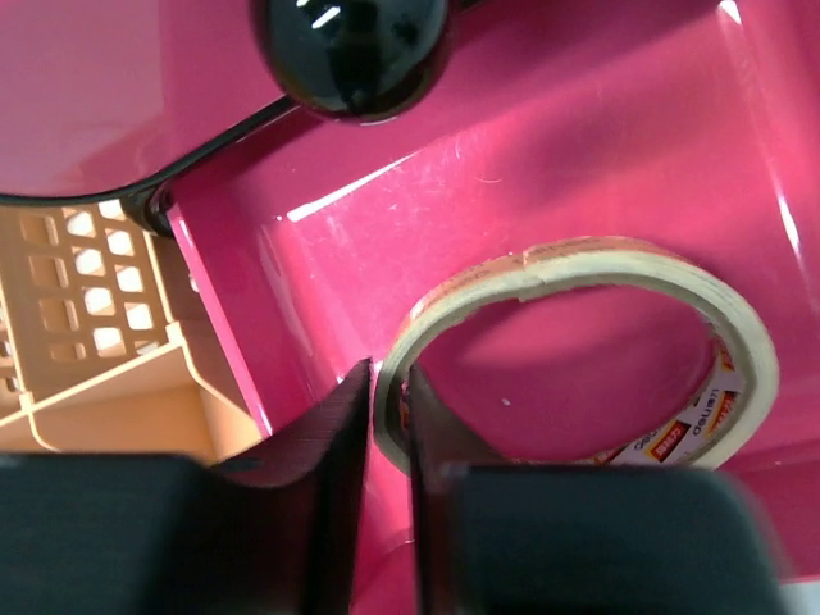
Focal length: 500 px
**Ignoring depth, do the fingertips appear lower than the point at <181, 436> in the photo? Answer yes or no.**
no

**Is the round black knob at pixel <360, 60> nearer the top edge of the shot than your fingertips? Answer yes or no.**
yes

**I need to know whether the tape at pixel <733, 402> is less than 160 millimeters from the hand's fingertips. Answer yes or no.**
yes

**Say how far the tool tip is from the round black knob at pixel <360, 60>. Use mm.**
97 millimeters

